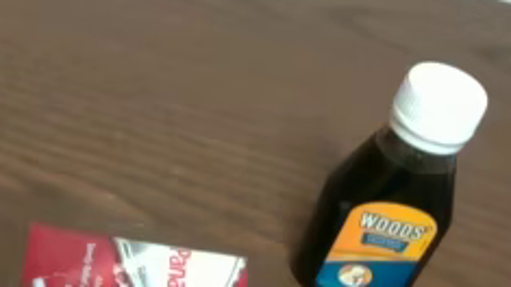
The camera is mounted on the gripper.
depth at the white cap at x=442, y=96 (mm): 251
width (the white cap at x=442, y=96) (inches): 1.2
